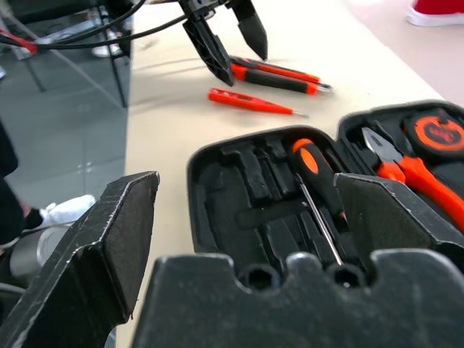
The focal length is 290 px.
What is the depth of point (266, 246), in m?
0.22
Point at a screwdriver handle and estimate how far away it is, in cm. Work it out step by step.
Position in the image: (316, 173)
Endpoints: (309, 184), (331, 170)
Apparent size = √((331 − 309)² + (184 − 170)²) = 26 px
Real size ≈ 2.3 cm
Depth = focal length × real size / apparent size = 290 × 2.3 / 26 = 25.7 cm
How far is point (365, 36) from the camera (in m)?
0.45
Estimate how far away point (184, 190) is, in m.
0.28
